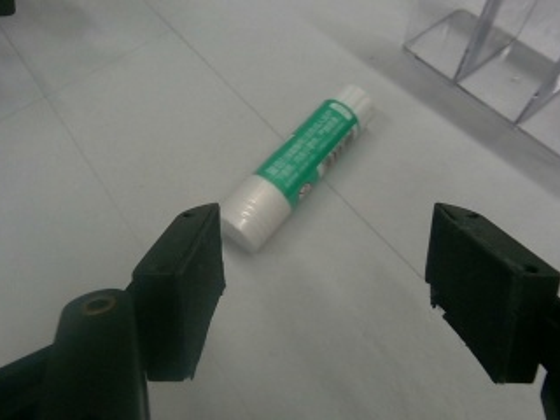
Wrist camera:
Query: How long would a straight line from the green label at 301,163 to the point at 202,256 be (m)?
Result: ~0.098 m
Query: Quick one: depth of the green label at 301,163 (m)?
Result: ~0.171 m
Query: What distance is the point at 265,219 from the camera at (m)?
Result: ~0.165 m
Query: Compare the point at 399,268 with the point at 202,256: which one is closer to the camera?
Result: the point at 202,256
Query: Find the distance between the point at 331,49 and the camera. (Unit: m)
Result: ~0.237 m
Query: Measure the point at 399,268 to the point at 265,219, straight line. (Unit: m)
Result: ~0.065 m
